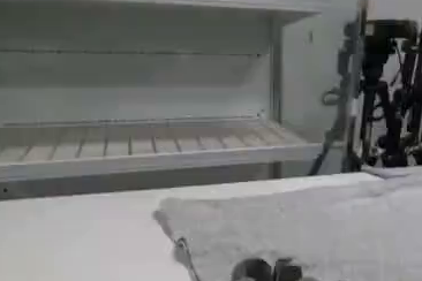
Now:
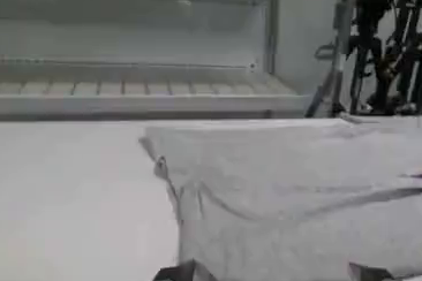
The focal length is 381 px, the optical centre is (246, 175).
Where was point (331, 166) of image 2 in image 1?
[366, 234]
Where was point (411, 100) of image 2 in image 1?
out of view
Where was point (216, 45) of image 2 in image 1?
[221, 97]
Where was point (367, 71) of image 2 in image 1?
[376, 115]
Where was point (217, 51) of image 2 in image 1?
[222, 102]
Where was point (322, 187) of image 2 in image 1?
[362, 262]
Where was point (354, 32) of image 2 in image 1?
[361, 77]
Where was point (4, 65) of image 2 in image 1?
[9, 129]
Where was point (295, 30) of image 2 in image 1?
[299, 78]
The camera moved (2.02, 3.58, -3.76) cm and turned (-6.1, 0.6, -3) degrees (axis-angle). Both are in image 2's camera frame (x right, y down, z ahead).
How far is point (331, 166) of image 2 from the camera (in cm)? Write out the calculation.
Same point in image 1: (366, 234)
Lens distortion: small
Without the rotation = (366, 234) rotated by (6.1, -0.6, 3) degrees = (358, 199)
Shift in y = 199 − 166 = 33 px
Pixels from centre = 199 − 175 = 24 px
Depth = (focal length × move down − pixels from centre × move ahead) / shift = (381 × 3.58 − 24 × (-3.76)) / 33 = (1363.98 − (-90.24)) / 33 = 1454.22 / 33 = 44.1 cm
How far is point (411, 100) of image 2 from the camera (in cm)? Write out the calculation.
Same point in image 1: out of view, so can't triangulate
Depth by eye ≈ 131.8 cm
